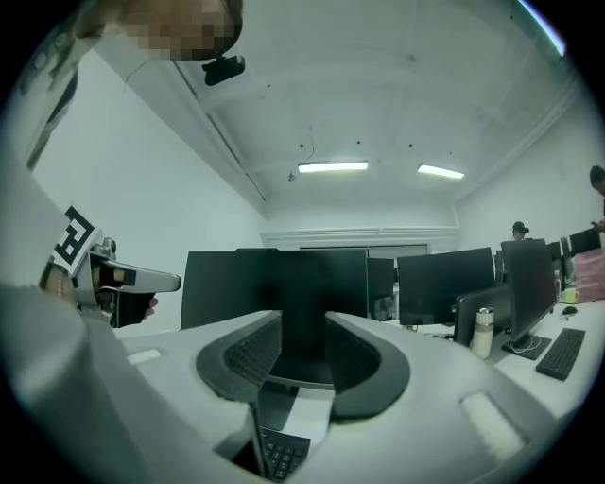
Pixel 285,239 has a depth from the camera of 344.1 cm.
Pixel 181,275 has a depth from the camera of 122.8 cm.
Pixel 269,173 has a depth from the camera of 310.3 cm.
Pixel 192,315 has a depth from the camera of 34.0 cm.
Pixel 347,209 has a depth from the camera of 332.6 cm.
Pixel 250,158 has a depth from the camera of 269.4 cm.
